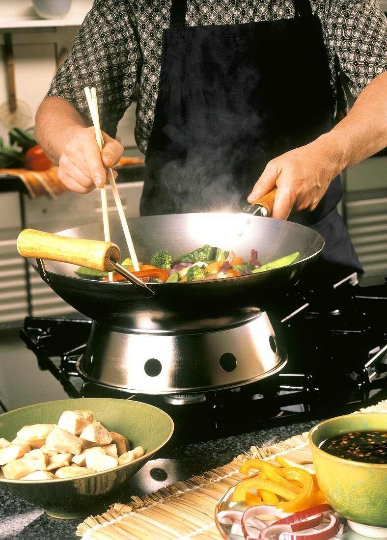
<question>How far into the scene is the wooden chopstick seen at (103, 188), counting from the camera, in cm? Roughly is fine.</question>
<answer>130cm.</answer>
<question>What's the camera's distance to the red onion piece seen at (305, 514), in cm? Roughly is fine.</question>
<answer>Depth: 93cm.</answer>
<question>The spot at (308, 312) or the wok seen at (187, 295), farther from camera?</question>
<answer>That's the spot at (308, 312).</answer>
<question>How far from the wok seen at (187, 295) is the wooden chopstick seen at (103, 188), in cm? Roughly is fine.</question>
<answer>That's roughly 29cm.</answer>
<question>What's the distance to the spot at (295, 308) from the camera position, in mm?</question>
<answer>The depth is 1463mm.</answer>
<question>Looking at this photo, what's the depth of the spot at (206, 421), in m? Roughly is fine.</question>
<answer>Approximately 1.16m.</answer>
